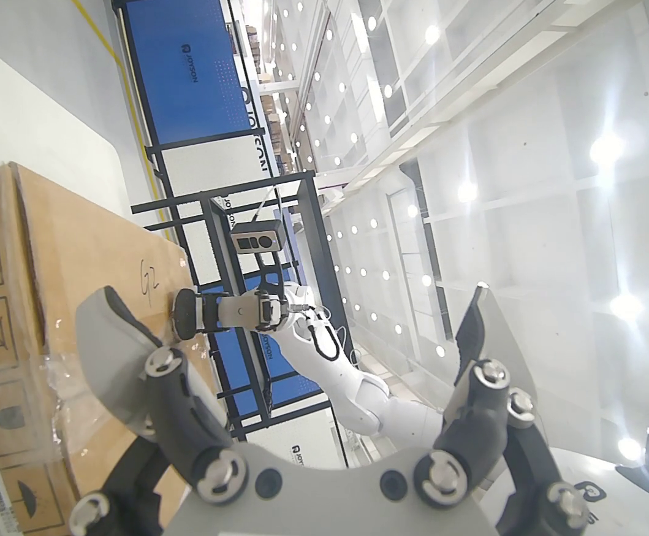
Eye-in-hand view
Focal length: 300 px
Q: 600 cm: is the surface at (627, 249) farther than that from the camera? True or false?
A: False.
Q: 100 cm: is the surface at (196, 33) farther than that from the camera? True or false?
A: True.
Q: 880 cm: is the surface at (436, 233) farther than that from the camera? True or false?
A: False.
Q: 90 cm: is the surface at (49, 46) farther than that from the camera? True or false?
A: True.
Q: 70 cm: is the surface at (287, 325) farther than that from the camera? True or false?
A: False.
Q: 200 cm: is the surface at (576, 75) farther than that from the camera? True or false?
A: True.
